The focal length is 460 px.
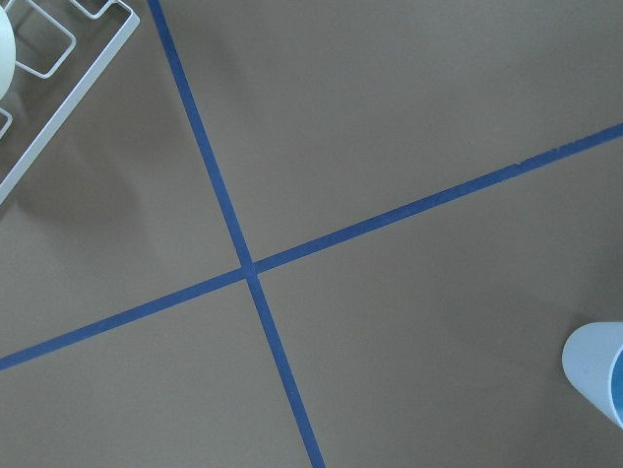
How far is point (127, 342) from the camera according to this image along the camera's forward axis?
1.253 ft

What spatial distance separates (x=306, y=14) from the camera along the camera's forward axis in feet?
1.277

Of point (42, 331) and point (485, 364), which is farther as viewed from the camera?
point (42, 331)

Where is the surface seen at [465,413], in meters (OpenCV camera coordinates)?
(0.120, 0.141, 0.358)

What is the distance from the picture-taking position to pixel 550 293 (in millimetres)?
359

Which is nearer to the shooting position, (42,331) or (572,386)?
(572,386)

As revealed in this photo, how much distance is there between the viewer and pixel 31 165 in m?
0.398

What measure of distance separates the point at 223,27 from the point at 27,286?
0.279 meters

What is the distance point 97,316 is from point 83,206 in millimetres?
95

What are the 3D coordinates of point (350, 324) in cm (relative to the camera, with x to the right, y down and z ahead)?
(3.2, 7.3, 36.9)

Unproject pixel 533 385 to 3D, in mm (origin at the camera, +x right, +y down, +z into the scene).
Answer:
(173, 118, 356)

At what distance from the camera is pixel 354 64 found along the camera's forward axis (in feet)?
1.257

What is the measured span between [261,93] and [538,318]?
29.0 centimetres

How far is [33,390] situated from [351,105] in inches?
14.14

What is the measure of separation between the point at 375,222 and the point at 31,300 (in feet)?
0.983

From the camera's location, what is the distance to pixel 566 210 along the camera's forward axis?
362mm

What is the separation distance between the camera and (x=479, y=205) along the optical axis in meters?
0.368

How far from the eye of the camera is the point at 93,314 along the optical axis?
38.6 cm

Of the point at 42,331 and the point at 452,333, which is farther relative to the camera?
the point at 42,331

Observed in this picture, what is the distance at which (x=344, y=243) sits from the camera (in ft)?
1.226

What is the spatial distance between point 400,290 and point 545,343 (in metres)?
0.120
